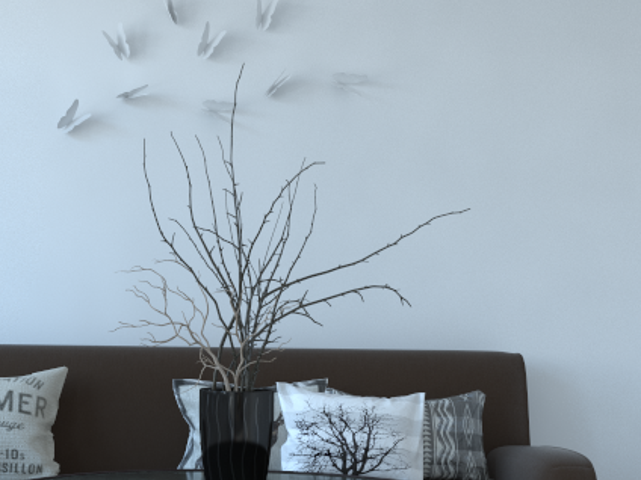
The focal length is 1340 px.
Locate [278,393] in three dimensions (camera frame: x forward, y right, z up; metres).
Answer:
(4.00, -0.12, -0.46)

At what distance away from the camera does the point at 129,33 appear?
14.6 ft

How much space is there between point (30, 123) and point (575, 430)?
6.95 ft

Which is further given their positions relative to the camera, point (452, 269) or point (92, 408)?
point (452, 269)

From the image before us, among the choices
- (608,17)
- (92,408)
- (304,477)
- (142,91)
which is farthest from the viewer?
(608,17)

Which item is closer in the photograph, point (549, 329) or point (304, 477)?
point (304, 477)

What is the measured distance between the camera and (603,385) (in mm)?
4713

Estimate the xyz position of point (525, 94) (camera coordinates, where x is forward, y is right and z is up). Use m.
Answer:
(4.71, 0.69, 0.49)

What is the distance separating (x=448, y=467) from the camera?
4093 mm

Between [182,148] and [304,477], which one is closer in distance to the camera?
[304,477]

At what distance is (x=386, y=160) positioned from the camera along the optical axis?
4.60 metres

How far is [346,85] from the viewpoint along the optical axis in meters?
4.58

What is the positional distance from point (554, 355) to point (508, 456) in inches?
25.4

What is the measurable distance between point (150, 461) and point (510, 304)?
138 cm

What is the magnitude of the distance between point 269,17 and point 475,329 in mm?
1262

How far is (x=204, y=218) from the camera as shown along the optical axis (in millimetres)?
4463

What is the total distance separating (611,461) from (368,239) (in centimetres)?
114

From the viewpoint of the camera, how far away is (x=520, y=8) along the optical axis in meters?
4.72

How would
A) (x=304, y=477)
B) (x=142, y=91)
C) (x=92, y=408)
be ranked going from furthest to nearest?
(x=142, y=91) > (x=92, y=408) > (x=304, y=477)

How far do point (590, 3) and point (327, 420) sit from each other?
1809 mm

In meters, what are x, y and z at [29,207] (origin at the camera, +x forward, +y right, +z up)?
(4.35, -0.96, 0.11)

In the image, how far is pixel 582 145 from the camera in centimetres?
474

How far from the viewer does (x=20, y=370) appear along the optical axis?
4075mm
